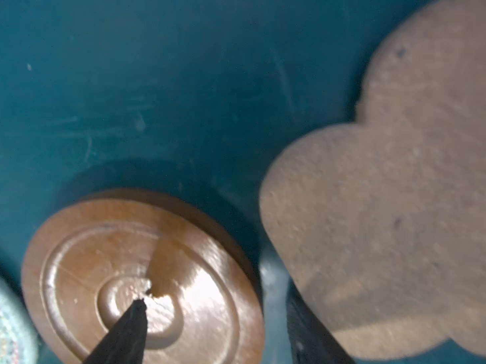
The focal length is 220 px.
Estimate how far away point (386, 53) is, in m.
0.060
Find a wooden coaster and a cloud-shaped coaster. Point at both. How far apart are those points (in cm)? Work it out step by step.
Wooden coaster: at (85, 275), depth ≈ 9.6 cm
Cloud-shaped coaster: at (408, 189), depth ≈ 6.9 cm
Offset across the image ≈ 12.1 cm
Depth offset = 9.6 - 6.9 = 2.7 cm
Total distance = √(offset across the image² + depth offset²) = √(12.1² + 2.7²) = 12.4 cm
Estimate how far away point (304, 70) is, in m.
0.069
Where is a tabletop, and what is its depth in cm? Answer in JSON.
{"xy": [133, 103], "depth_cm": 7.9}
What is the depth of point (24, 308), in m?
0.118
